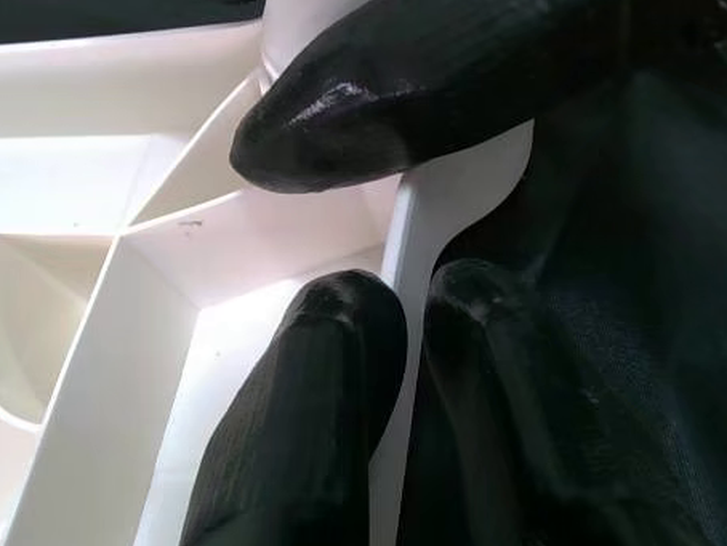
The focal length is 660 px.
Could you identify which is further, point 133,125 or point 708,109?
point 133,125

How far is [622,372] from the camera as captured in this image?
11.7cm

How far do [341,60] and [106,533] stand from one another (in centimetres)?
9.8

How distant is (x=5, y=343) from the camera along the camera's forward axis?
13.3 cm

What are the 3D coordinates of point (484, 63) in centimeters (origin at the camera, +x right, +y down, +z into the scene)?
(1.5, -2.6, 8.1)

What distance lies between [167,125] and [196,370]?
0.234 feet

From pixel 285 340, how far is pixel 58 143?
0.15m

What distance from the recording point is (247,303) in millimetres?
154

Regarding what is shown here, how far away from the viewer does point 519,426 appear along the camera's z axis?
0.06 meters

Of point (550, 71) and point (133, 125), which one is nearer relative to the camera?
point (550, 71)

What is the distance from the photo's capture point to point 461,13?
0.08 meters

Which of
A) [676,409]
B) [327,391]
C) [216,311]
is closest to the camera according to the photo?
[327,391]

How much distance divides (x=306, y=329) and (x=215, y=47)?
0.09 meters

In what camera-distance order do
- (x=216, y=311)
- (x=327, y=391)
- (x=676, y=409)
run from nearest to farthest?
(x=327, y=391), (x=676, y=409), (x=216, y=311)

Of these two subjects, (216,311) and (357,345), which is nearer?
(357,345)

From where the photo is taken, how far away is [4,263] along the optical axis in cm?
13.9

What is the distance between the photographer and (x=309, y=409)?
63 mm

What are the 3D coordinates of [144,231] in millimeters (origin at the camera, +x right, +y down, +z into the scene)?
(-44, -8, 131)

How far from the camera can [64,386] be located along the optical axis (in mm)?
115

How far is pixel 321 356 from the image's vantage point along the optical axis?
70 mm

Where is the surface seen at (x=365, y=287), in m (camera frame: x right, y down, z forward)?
(0.000, 0.002, 0.095)

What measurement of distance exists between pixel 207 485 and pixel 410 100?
5.3cm

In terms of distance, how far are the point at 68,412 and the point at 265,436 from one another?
0.07 metres
